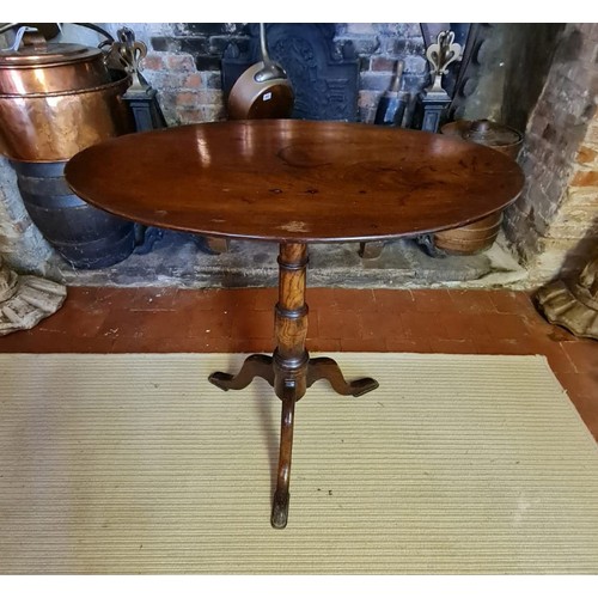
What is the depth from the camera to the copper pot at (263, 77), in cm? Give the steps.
Edge pixels: (260, 23), (260, 119)
True size across the line of sight: about 37.2 cm
Apparent size = 119 - 23 = 96 px
Focal length: about 480 px
Distance from the camera = focal length * true size / apparent size = 480 * 37.2 / 96 = 186.0 cm
